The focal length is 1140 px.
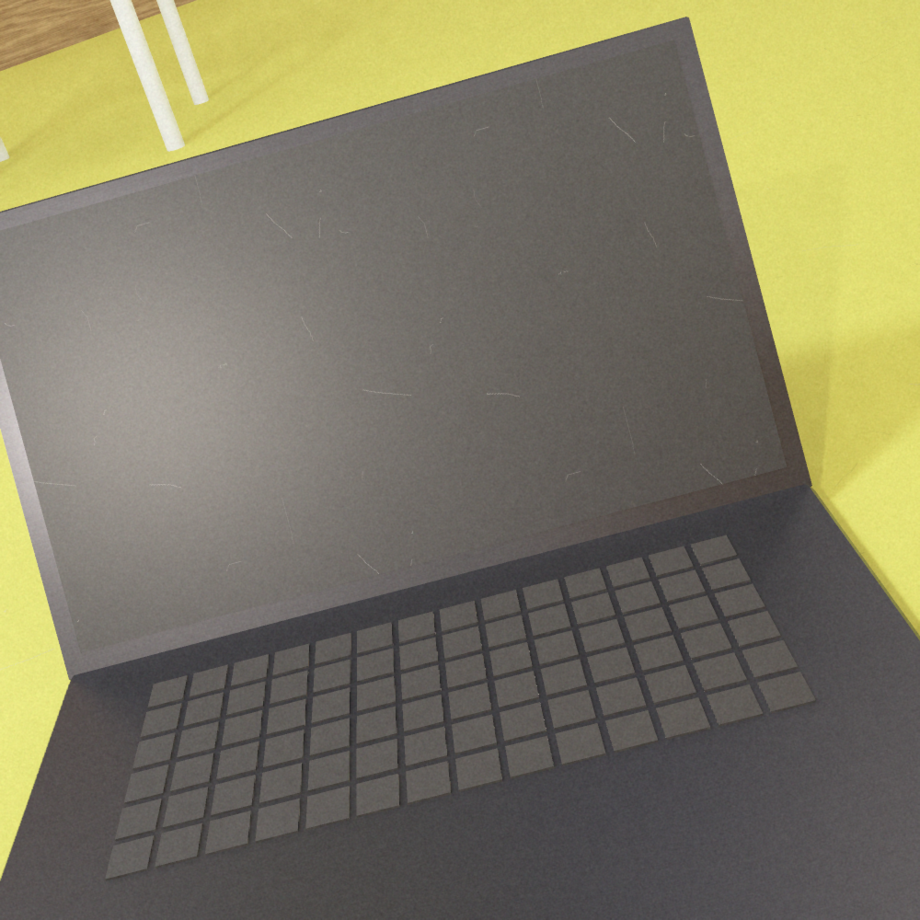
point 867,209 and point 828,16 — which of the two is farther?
point 828,16

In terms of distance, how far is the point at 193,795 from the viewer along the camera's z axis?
441mm

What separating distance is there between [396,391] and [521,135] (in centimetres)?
13.0

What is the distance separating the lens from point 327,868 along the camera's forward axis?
0.393m

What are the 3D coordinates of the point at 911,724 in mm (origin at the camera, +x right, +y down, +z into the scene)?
(151, 88, 382)

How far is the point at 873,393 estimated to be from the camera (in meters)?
0.596

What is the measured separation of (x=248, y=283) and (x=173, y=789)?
22.6 cm

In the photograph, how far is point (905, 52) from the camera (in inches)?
45.24

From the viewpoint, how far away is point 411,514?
1.730 feet

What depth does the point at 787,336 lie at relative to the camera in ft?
2.223

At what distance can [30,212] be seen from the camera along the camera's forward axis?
0.532 meters

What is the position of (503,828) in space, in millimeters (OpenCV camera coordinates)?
(15, 125, 388)

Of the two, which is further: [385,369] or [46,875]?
[385,369]

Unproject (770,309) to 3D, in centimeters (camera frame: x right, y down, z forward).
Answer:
(19.4, -9.4, 71.5)

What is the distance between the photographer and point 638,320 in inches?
20.48

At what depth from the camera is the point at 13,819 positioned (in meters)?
0.477

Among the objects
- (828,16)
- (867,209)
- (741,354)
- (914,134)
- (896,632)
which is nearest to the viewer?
(896,632)

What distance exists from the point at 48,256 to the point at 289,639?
210 mm

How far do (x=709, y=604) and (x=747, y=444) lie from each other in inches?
3.64

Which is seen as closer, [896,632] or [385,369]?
[896,632]

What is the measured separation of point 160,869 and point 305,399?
0.213 meters

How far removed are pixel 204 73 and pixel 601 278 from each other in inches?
83.42

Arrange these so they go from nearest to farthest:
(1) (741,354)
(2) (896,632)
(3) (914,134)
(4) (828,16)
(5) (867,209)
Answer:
(2) (896,632)
(1) (741,354)
(5) (867,209)
(3) (914,134)
(4) (828,16)
